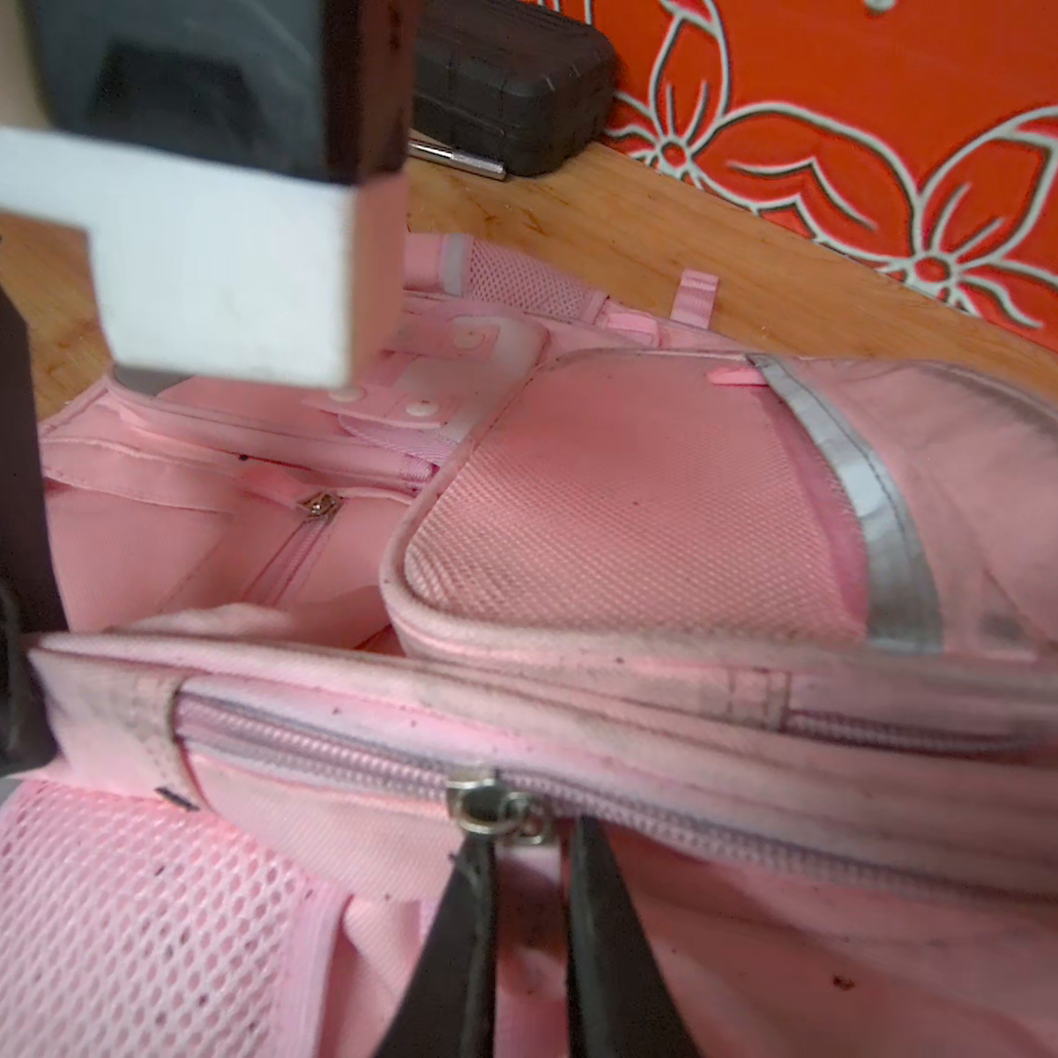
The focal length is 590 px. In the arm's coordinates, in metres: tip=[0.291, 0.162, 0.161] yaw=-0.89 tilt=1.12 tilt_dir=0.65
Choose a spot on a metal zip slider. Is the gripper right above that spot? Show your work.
Metal zip slider: pixel (493, 810)
Going straight down, the gripper lands at: (525, 848)
Error right in the image ≈ -0.005 m
Error up in the image ≈ 0.003 m
Image right, in the arm's axes = (cos(yaw), sin(yaw)) = (cos(-0.89), sin(-0.89)) = (0.629, -0.777)
Image up, in the arm's axes = (-sin(yaw), cos(yaw)) = (0.777, 0.629)
Move = error right × image right + error up × image up = -0.005 × (0.629, -0.777) + 0.003 × (0.777, 0.629) = (-0.001, 0.006) m
Target = tip + move = (0.291, 0.162) + (-0.001, 0.006) = (0.290, 0.168) m
Length of the move = √((-0.001)² + 0.006²) = 0.006 m
Lined up (within 0.02 m)? 0.006 < 0.02, so yes
